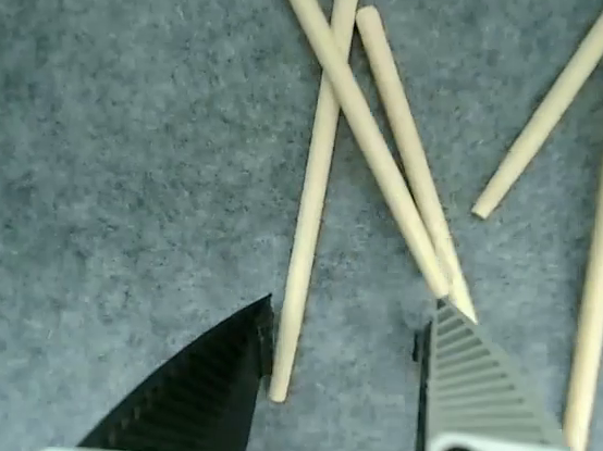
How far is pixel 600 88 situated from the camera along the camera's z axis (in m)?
0.119

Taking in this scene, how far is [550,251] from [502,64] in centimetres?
4.7

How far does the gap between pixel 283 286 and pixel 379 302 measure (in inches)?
0.99

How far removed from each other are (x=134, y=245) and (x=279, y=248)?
0.125 ft

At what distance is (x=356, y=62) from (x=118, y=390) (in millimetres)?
106

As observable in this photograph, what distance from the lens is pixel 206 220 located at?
128 mm

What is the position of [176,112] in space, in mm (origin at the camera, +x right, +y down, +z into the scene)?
(-32, -29, 126)

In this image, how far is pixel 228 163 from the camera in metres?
0.126

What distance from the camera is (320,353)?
0.421 ft

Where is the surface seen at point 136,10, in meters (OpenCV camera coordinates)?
(-0.041, -0.054, 0.125)

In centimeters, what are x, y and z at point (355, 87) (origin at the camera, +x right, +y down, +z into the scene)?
(1.3, -3.4, 12.0)

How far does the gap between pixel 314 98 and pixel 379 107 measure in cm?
1.6

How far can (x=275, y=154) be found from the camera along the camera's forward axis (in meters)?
0.125

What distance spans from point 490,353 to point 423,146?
5.2 centimetres

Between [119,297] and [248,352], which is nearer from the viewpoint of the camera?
[248,352]

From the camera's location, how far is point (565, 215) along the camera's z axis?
12.2 centimetres

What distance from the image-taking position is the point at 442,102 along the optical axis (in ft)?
0.399

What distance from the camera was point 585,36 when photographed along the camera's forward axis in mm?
119

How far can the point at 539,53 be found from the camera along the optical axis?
11.9 centimetres
